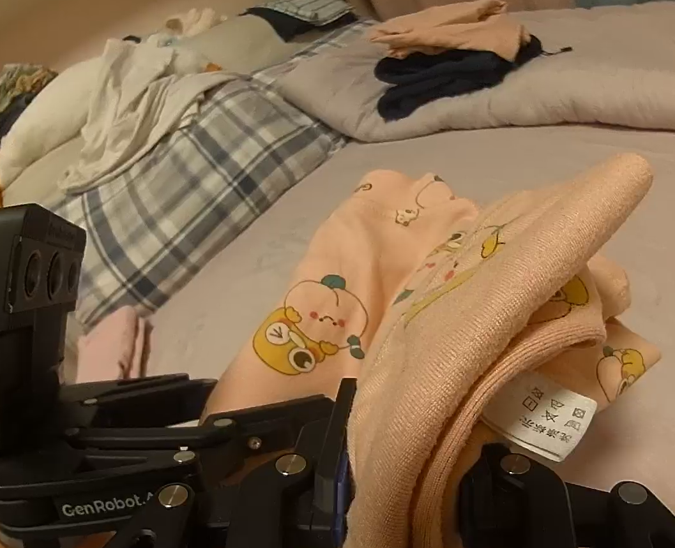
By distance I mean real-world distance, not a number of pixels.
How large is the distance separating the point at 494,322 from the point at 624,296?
7.5cm

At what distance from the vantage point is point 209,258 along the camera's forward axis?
0.73 m

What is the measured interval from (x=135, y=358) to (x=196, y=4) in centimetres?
127.7

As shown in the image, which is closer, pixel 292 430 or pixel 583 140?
pixel 292 430

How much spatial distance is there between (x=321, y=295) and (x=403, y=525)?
0.11m

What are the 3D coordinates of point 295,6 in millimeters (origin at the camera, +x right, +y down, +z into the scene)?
(-177, -909, 1128)

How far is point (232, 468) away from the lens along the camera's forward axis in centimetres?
10.6

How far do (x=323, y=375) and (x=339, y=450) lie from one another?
0.07 metres

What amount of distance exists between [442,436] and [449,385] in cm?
1.0

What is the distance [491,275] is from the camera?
0.239 feet

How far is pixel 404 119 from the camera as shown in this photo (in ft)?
2.40

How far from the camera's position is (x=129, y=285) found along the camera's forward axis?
651 millimetres

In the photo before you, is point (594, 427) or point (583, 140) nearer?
point (594, 427)

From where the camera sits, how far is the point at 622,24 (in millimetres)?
646

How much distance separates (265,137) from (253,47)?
0.49m

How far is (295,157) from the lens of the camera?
82.3 centimetres

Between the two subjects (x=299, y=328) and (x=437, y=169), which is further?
(x=437, y=169)

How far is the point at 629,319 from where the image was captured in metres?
0.23

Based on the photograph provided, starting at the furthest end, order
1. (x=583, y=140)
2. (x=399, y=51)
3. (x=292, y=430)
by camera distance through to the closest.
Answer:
(x=399, y=51) > (x=583, y=140) > (x=292, y=430)

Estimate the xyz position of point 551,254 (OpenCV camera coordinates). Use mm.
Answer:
(41, -4, 68)

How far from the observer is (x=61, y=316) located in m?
0.14

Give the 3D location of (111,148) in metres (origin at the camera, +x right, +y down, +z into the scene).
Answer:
(-0.499, -0.272, 0.732)

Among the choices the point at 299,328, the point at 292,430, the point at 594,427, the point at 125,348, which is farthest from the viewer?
the point at 125,348
